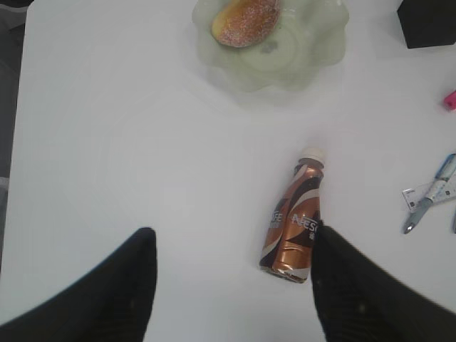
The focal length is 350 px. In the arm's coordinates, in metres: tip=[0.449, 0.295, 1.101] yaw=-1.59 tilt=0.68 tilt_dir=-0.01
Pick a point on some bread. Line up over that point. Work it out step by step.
Bread: pixel (246, 21)
Spot straight below the gripper: (232, 268)
Offset right in the picture ≈ 0.017 m
Offset up in the picture ≈ 0.326 m
Picture right, in the arm's axes = (cos(yaw), sin(yaw)) = (cos(-1.59), sin(-1.59)) = (-0.019, -1.000)
Picture up, in the arm's axes = (-sin(yaw), cos(yaw)) = (1.000, -0.019)
Move = offset right × picture right + offset up × picture up = 0.017 × (-0.019, -1.000) + 0.326 × (1.000, -0.019) = (0.326, -0.023) m
Target = tip + move = (0.449, 0.295) + (0.326, -0.023) = (0.775, 0.272) m
Distance to move = √(0.326² + (-0.023)²) = 0.327 m
Lined up already (within 0.02 m)? 0.327 ≥ 0.02, so no
